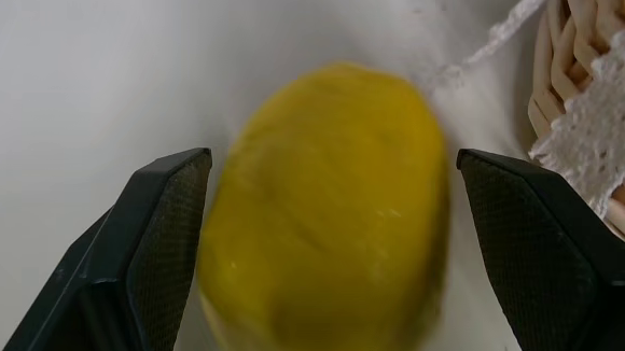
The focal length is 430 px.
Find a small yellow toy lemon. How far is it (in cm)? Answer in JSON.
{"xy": [331, 218], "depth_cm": 7.2}
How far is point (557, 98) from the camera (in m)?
0.115
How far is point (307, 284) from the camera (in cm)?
7.0
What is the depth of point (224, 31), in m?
0.147
